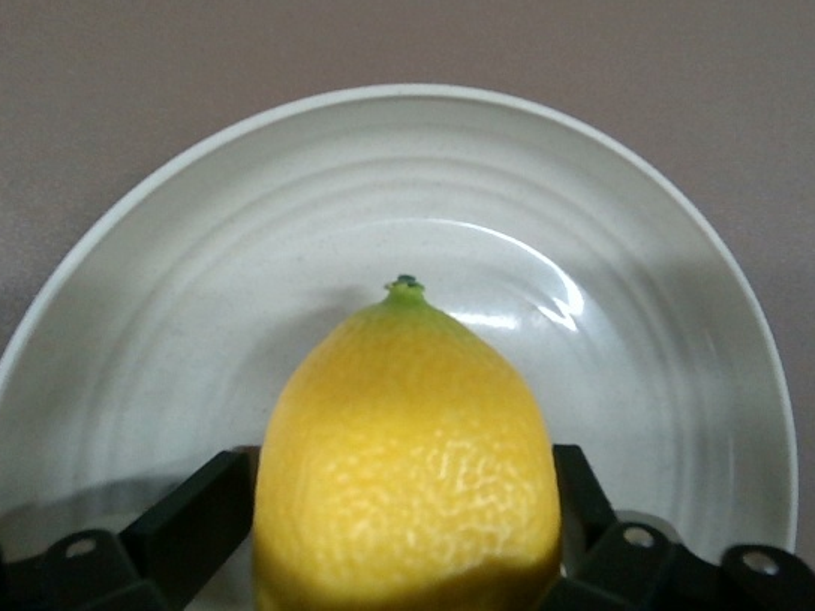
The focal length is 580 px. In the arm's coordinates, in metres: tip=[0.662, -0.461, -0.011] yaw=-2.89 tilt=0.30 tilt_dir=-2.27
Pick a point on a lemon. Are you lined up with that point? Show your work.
Lemon: pixel (406, 491)
Where the gripper would land: (399, 477)
Error right in the image ~ -0.012 m
Error up in the image ~ 0.019 m, after correcting for the viewing angle (in raw pixels, the point is below the landing spot)
Image right, in the arm's axes = (cos(yaw), sin(yaw)) = (cos(-2.89), sin(-2.89)) = (-0.969, -0.249)
Image up, in the arm's axes = (-sin(yaw), cos(yaw)) = (0.249, -0.969)
Move = error right * image right + error up * image up = -0.012 * (-0.969, -0.249) + 0.019 * (0.249, -0.969) = (0.016, -0.015) m
New position = tip + move = (0.662, -0.461) + (0.016, -0.015) = (0.678, -0.476) m
Distance to move = sqrt(0.016**2 + (-0.015)**2) = 0.022 m
Lined up (within 0.02 m)? 0.022 >= 0.02, so no
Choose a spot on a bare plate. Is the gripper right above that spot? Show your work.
Bare plate: pixel (150, 360)
Where the gripper would land: (399, 477)
Error right in the image ~ -0.062 m
Error up in the image ~ 0.038 m
Image right, in the arm's axes = (cos(yaw), sin(yaw)) = (cos(-2.89), sin(-2.89)) = (-0.969, -0.249)
Image up, in the arm's axes = (-sin(yaw), cos(yaw)) = (0.249, -0.969)
Move = error right * image right + error up * image up = -0.062 * (-0.969, -0.249) + 0.038 * (0.249, -0.969) = (0.070, -0.021) m
New position = tip + move = (0.662, -0.461) + (0.070, -0.021) = (0.732, -0.482) m
Distance to move = sqrt(0.070**2 + (-0.021)**2) = 0.073 m
Lined up (within 0.02 m)? 0.073 >= 0.02, so no
